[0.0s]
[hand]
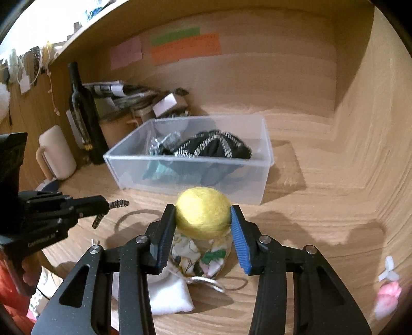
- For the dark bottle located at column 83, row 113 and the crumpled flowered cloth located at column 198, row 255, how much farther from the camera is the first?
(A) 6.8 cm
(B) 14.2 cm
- B
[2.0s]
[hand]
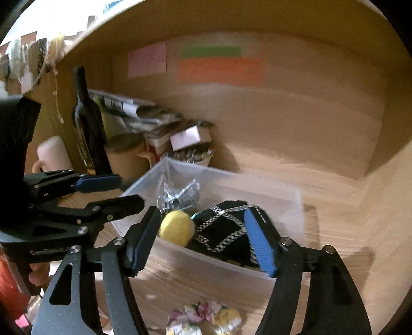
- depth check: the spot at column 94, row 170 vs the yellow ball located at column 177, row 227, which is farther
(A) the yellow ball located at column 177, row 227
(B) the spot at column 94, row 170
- B
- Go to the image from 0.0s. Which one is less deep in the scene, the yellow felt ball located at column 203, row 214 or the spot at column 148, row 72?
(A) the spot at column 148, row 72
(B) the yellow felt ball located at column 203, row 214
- B
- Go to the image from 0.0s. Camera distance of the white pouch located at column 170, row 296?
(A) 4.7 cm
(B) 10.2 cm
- B
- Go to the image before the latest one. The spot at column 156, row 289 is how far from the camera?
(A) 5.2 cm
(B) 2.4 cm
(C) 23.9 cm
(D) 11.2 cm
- D
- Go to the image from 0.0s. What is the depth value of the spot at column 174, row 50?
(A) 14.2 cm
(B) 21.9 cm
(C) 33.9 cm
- C
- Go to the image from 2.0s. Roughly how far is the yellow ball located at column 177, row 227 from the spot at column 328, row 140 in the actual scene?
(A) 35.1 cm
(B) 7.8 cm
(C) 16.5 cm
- A
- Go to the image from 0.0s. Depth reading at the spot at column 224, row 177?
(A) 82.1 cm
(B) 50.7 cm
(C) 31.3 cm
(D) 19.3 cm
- D
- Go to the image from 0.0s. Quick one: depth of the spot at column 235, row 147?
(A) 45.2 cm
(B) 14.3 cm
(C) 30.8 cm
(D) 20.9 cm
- D
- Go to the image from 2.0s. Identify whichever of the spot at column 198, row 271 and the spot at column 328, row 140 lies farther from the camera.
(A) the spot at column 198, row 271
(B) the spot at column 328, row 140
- B
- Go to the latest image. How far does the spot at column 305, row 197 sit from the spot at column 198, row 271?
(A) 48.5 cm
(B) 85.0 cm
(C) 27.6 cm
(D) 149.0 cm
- C
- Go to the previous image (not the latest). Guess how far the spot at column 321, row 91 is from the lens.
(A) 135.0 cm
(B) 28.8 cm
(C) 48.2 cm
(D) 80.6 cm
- B
